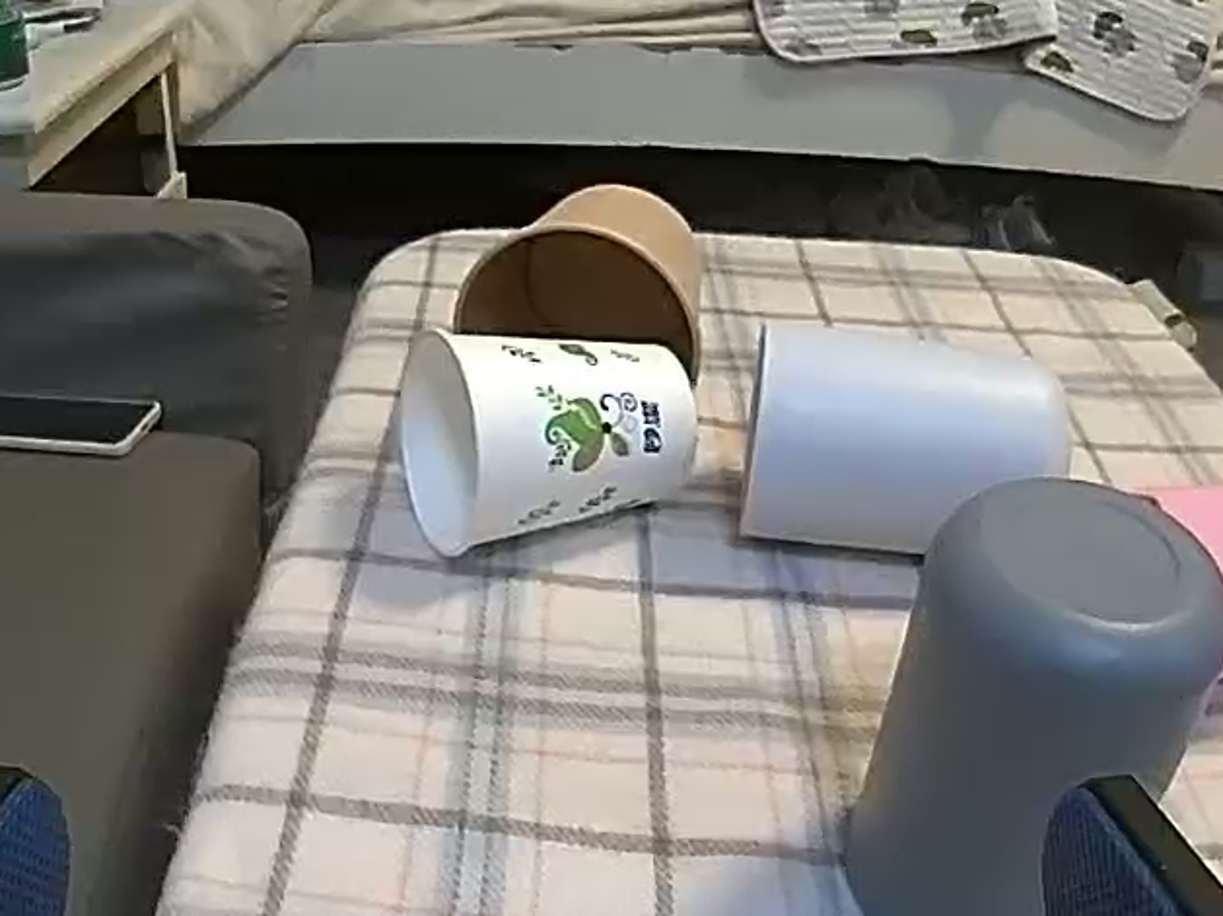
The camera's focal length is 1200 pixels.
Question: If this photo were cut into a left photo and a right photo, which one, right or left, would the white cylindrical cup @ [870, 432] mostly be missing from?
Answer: left

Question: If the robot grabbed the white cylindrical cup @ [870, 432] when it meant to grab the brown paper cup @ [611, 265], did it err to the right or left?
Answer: right

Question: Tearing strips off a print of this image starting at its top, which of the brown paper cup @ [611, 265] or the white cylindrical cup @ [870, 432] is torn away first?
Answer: the brown paper cup

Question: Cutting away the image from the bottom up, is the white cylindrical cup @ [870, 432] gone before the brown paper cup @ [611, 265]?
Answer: yes

